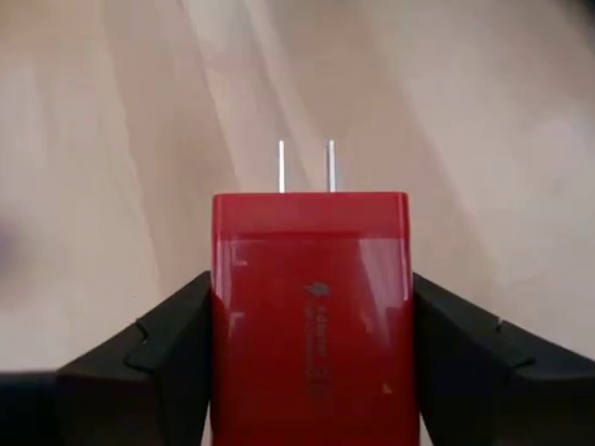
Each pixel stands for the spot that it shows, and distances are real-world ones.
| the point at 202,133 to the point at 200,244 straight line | 6.0 centimetres |
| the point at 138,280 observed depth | 18.6 centimetres |
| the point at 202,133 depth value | 20.7 centimetres |
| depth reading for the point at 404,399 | 8.5 centimetres |
